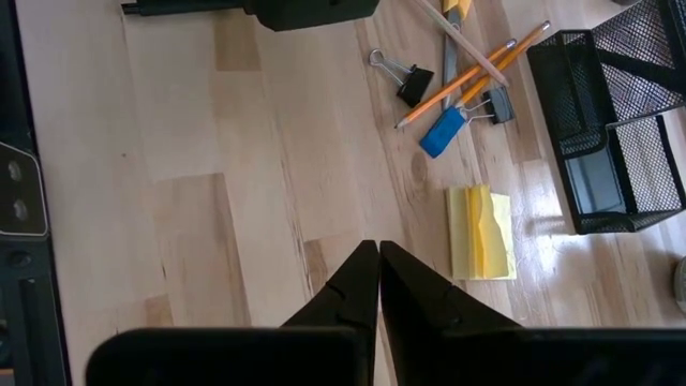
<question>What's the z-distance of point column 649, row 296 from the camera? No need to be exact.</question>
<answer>Roughly 40 centimeters</answer>
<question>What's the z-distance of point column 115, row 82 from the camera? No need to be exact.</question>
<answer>Roughly 21 centimeters</answer>
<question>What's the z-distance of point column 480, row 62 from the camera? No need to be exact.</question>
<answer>Roughly 32 centimeters</answer>
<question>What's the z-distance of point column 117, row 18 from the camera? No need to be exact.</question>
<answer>Roughly 22 centimeters</answer>
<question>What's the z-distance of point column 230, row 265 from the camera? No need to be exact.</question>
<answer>Roughly 22 centimeters</answer>
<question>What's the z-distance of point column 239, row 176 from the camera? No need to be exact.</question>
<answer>Roughly 23 centimeters</answer>
